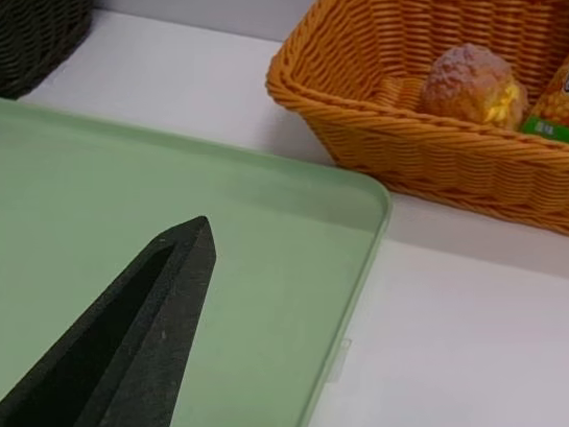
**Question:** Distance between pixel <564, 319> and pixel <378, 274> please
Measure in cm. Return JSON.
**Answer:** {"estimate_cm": 11.8}

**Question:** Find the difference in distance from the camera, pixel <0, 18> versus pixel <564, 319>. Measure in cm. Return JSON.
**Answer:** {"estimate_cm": 13.7}

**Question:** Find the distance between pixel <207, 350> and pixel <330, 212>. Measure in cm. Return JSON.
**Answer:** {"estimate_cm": 12.8}

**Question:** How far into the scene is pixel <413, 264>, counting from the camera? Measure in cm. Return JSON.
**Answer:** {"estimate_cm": 42.5}

